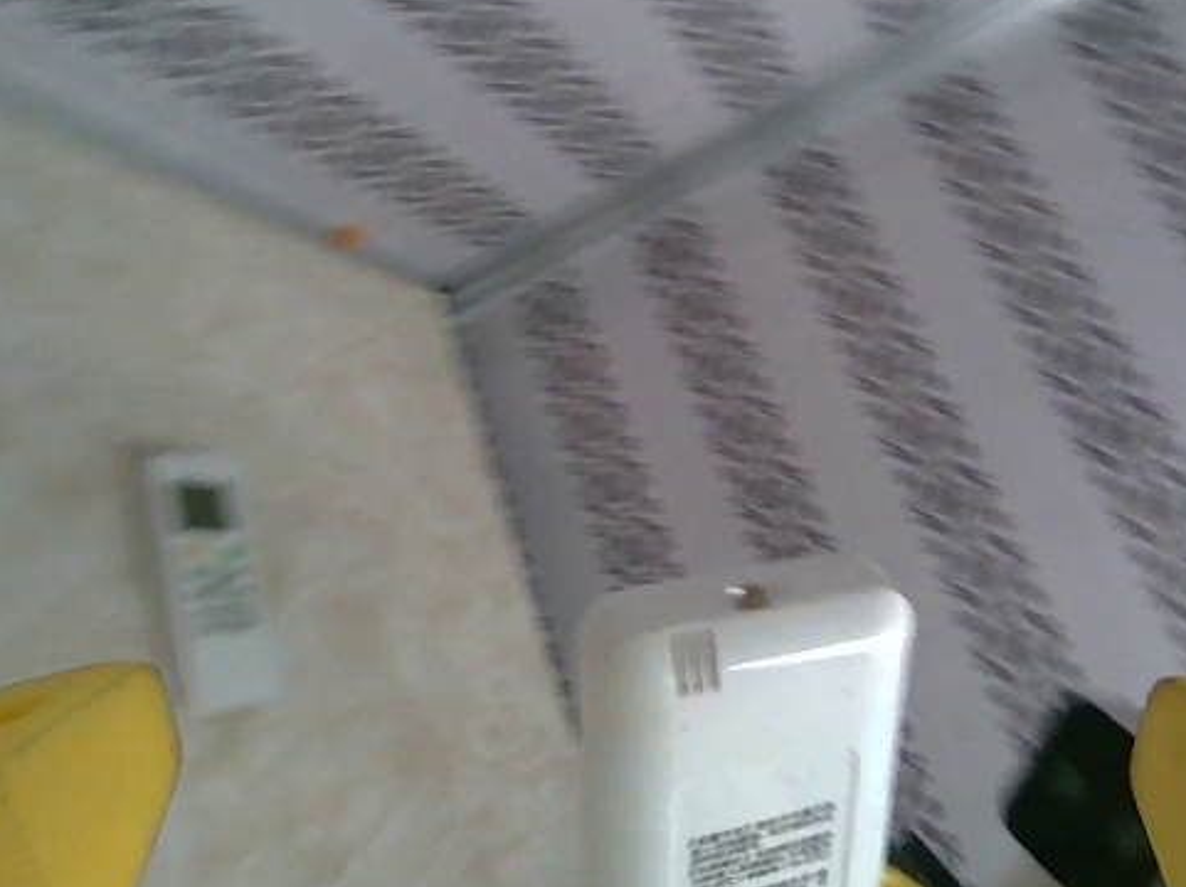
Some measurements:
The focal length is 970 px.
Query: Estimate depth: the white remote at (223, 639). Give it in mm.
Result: 474mm, roughly.
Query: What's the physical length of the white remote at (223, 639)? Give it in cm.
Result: Around 13.0cm long.
